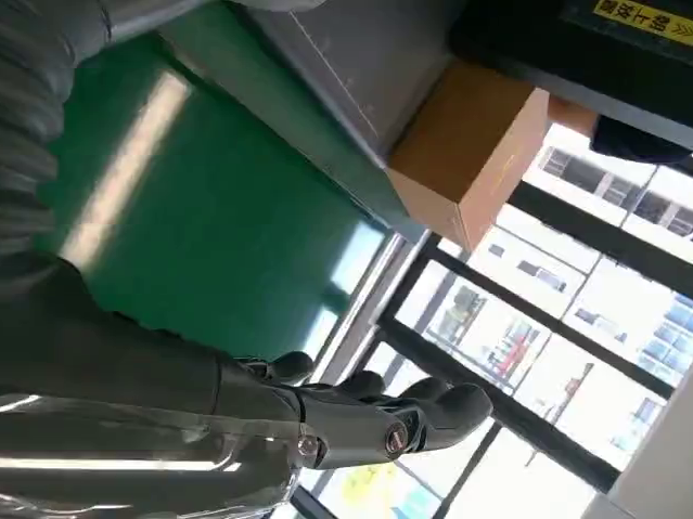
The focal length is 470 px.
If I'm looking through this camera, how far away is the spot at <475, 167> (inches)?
20.5

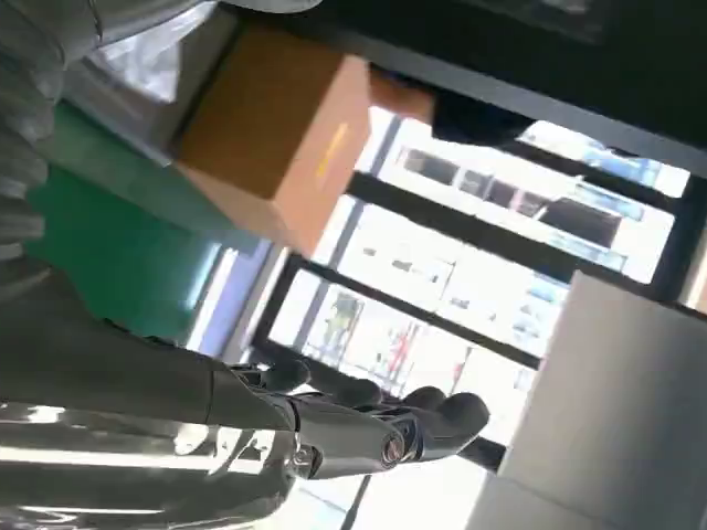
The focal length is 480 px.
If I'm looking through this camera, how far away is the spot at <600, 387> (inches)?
82.5

